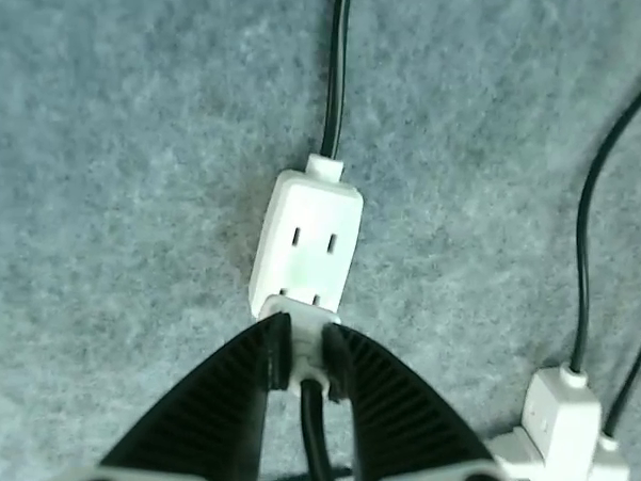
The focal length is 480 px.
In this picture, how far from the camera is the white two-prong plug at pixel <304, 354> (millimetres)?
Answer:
122 millimetres
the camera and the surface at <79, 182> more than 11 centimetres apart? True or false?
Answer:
true
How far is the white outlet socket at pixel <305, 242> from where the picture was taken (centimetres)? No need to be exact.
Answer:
15 centimetres
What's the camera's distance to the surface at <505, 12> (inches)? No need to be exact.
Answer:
6 inches
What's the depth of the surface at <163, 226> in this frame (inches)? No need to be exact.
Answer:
6 inches
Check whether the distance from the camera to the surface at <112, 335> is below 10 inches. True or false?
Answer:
true
